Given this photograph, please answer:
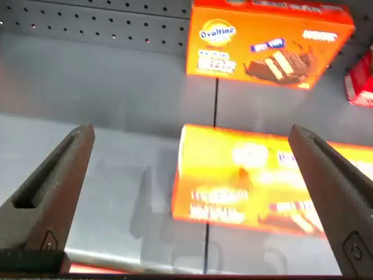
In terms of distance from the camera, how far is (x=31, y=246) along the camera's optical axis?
0.064 metres

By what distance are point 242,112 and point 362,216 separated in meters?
0.297

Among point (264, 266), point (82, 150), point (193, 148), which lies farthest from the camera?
point (264, 266)

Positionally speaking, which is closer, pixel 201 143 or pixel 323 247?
pixel 201 143

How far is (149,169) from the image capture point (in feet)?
0.976

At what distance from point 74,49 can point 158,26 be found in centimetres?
14.8

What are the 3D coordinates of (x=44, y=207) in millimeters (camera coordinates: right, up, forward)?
(-42, -20, 72)

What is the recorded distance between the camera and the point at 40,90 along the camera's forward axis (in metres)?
0.356

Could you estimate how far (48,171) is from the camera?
0.283ft

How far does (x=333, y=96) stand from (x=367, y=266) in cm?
38.0

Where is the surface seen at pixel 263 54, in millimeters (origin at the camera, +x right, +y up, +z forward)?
(108, 121, 363)

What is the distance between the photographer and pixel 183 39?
398mm

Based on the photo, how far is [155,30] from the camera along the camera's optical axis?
1.296 ft

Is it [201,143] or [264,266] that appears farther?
[264,266]

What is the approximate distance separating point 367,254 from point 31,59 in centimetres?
46.4

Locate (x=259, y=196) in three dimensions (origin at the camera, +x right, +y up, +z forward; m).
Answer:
(0.058, -0.045, 0.204)

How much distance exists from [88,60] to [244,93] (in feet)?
0.828

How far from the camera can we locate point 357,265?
79 mm

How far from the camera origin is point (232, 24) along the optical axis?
0.331 m

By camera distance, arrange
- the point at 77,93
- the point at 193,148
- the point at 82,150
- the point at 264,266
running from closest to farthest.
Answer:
the point at 82,150 < the point at 193,148 < the point at 264,266 < the point at 77,93

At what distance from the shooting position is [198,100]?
0.369m

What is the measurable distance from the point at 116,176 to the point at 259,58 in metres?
0.257

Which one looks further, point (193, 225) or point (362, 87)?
point (362, 87)
